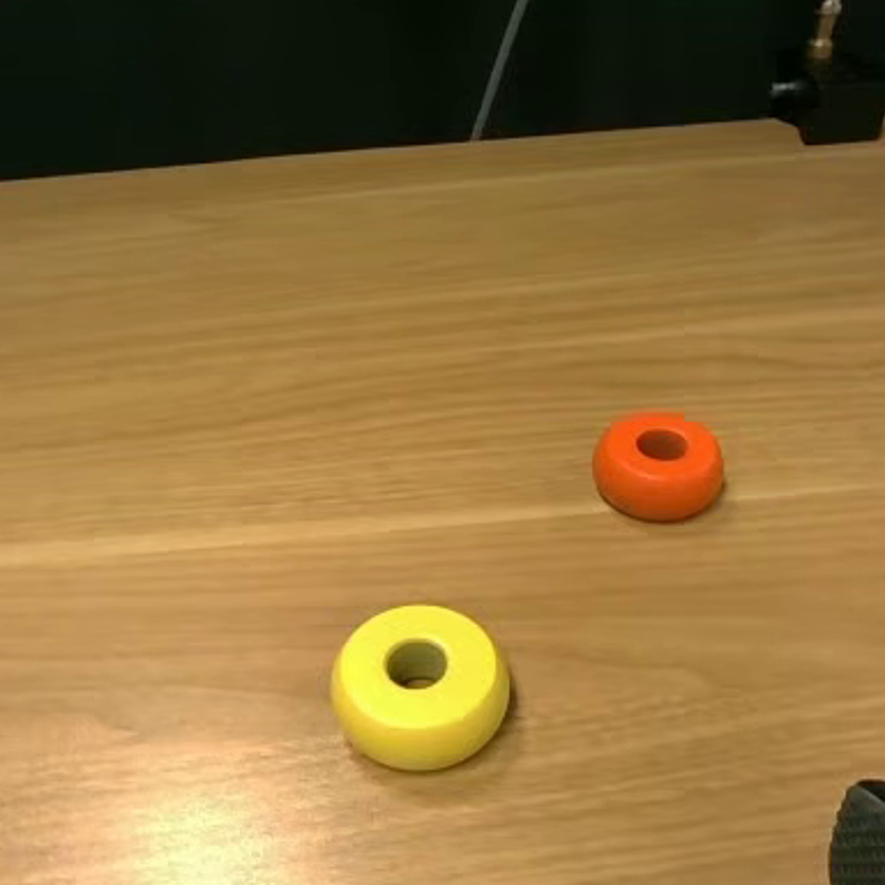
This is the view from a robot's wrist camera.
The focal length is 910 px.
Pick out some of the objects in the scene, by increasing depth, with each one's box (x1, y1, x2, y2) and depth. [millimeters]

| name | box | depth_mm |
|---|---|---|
| yellow ring | [332, 606, 509, 770] | 250 |
| orange ring | [592, 413, 724, 521] | 296 |

